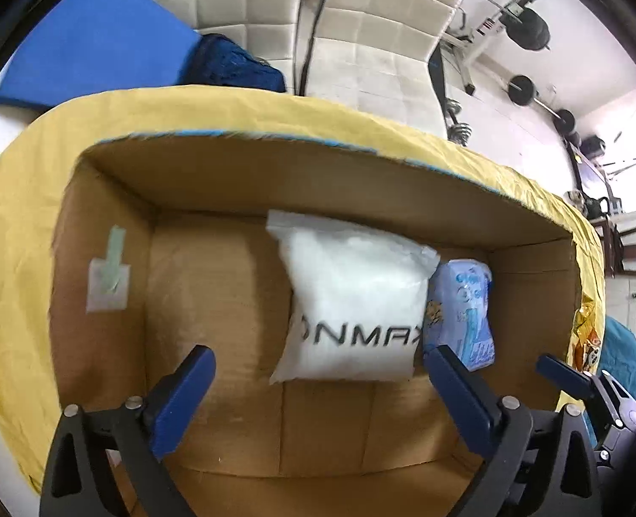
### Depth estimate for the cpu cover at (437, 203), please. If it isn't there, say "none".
none

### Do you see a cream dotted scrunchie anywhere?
no

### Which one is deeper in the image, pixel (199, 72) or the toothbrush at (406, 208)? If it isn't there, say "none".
none

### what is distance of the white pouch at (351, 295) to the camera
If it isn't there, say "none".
16.1 cm

